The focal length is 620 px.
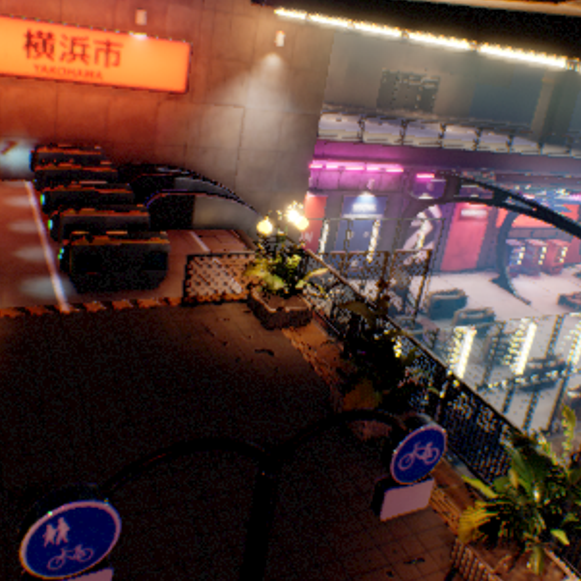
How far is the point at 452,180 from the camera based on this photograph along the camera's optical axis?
2682 centimetres

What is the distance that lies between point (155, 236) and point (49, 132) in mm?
7769

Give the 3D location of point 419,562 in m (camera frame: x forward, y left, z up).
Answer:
(8.04, -1.63, -3.30)

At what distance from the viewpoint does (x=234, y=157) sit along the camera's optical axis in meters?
21.6

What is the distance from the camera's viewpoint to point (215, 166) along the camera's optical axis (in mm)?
21436

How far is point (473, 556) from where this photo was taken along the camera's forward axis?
25.1 feet

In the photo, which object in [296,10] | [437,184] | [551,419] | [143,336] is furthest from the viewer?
[437,184]

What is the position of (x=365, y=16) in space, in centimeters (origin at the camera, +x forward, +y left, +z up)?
(1371, -178, 647)

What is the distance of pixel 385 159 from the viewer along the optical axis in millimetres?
29593

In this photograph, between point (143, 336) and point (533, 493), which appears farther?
point (143, 336)

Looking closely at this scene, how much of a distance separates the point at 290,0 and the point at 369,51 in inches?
1381

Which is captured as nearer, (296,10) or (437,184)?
(296,10)

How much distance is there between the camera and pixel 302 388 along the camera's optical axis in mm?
11071

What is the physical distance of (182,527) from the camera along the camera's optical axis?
8.02 m

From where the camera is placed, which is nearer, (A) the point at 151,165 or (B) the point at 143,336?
(B) the point at 143,336

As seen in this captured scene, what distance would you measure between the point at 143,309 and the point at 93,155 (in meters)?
8.17

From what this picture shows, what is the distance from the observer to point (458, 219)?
109 ft

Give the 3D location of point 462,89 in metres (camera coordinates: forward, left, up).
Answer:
(55.10, -16.17, 18.97)

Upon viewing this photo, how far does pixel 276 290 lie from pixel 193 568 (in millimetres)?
6424

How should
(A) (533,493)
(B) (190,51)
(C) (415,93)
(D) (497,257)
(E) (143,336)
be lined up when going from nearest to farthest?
(A) (533,493) < (E) (143,336) < (B) (190,51) < (D) (497,257) < (C) (415,93)

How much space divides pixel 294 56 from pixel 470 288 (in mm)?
17800

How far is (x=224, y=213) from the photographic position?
17.5 metres

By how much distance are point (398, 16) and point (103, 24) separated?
9.67m
